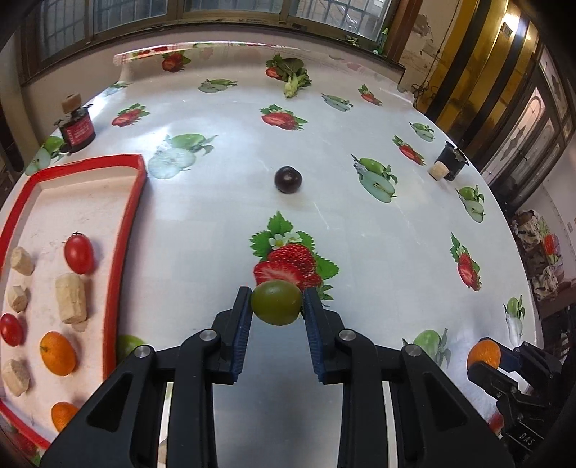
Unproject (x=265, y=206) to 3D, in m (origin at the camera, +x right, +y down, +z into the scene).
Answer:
(-0.011, -0.030, 0.220)

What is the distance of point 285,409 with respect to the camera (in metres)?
0.124

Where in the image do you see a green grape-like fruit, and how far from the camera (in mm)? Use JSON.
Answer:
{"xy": [276, 302], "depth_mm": 110}

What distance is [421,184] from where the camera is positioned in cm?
31.2

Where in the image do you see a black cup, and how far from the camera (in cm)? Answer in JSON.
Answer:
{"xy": [452, 164], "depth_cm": 32.8}

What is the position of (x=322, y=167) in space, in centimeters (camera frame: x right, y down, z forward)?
(5.8, -8.7, 27.1)

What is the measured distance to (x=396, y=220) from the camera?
247 mm

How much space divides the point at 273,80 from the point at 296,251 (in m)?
0.456

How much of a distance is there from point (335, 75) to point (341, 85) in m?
0.034

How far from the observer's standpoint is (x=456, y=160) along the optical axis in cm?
31.7

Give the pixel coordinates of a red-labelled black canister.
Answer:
[77,128]

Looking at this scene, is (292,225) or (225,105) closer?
(292,225)

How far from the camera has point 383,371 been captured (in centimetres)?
6.2

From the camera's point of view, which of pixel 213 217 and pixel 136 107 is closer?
pixel 213 217

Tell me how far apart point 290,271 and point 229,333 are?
0.109 m

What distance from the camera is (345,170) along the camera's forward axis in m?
0.278

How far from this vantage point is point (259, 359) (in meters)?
0.143

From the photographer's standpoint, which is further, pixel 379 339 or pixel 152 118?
pixel 152 118

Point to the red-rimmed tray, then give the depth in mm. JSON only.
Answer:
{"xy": [126, 223], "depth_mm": 156}

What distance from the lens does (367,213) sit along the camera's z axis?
242mm

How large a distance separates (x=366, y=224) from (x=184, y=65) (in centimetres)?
55.2

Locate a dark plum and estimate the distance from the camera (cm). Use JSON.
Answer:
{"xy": [287, 179], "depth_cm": 21.9}
